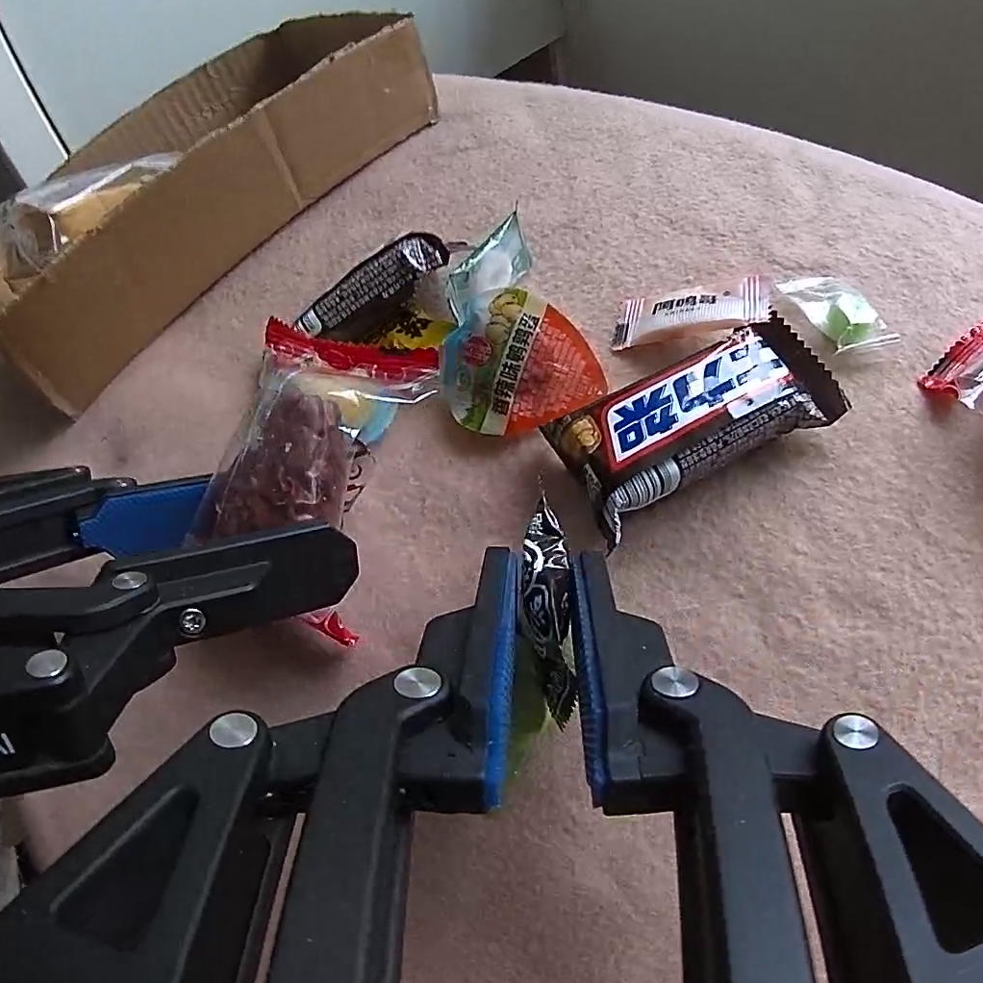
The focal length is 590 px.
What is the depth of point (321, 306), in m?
0.175
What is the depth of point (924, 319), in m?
0.167
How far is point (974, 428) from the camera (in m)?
0.141
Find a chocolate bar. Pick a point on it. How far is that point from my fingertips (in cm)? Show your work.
Where the fingertips would meet: at (540, 580), depth ≈ 12.9 cm
Chocolate bar: at (663, 432), depth ≈ 13.7 cm
Ahead = object depth - fingertip depth = 13.7 - 12.9 = 0.8 cm
Right of the fingertips ≈ 2.9 cm
Down from the fingertips ≈ -3.3 cm
Distance = sqrt(ahead^2 + right^2 + down^2) = sqrt(0.8^2 + 2.9^2 + (-3.3)^2) = 4.5 cm
